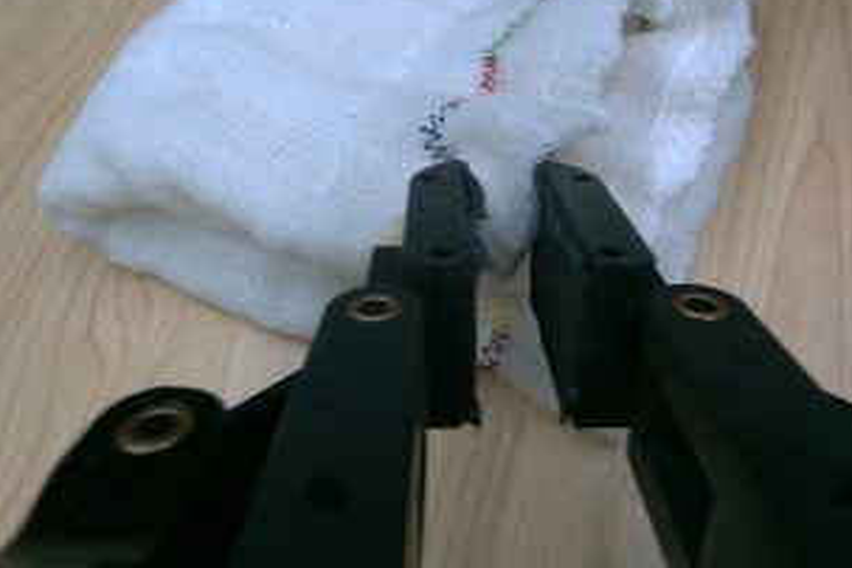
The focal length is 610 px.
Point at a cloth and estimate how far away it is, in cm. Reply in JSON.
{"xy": [501, 29], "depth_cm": 13.0}
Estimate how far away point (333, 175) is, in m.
0.122
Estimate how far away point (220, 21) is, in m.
0.142
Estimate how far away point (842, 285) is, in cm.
13.2
